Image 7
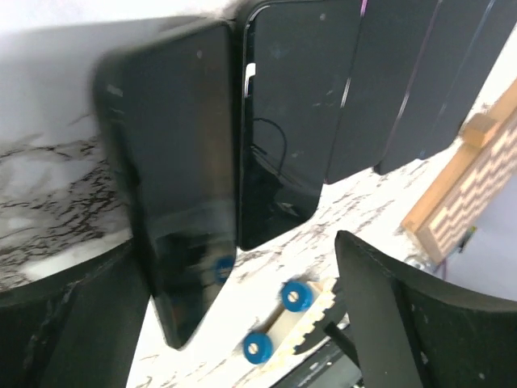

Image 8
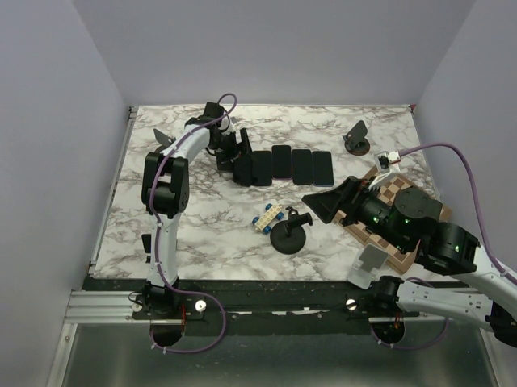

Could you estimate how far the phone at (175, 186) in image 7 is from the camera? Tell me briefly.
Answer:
It's roughly 12.4 centimetres from the lens.
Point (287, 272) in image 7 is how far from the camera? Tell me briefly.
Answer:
28.3 centimetres, roughly.
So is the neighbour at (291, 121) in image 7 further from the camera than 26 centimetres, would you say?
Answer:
Nope
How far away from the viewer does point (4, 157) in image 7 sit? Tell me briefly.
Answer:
That's 10.5 centimetres.
